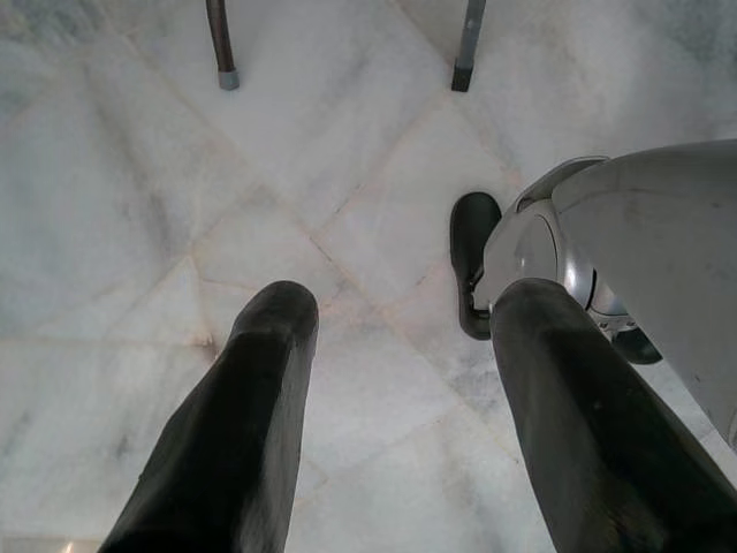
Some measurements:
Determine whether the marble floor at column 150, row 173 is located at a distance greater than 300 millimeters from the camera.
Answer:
yes
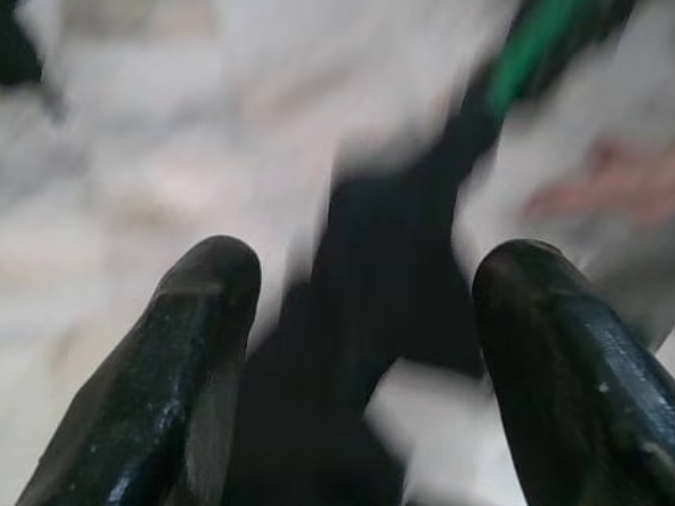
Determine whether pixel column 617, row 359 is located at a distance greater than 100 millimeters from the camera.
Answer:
no
